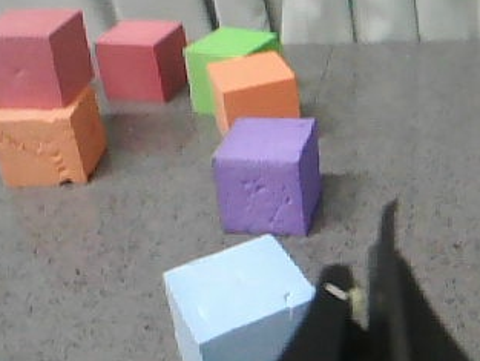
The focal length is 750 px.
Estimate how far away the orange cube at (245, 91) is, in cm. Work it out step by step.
Actual size ~ 6.4 cm
Opposite edges: (214, 98), (296, 81)
Apparent size = sqrt((296 - 214)**2 + (98 - 81)**2) = 84 px
Depth = focal length * actual size / apparent size = 750 * 6.4 / 84 = 57.1 cm
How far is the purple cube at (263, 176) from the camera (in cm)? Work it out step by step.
Actual size ~ 7.3 cm
Opposite edges: (215, 176), (319, 176)
Apparent size = 319 - 215 = 104 px
Depth = focal length * actual size / apparent size = 750 * 7.3 / 104 = 52.6 cm
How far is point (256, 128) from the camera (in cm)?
52.3
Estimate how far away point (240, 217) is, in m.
0.51
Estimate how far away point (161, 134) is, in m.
0.65
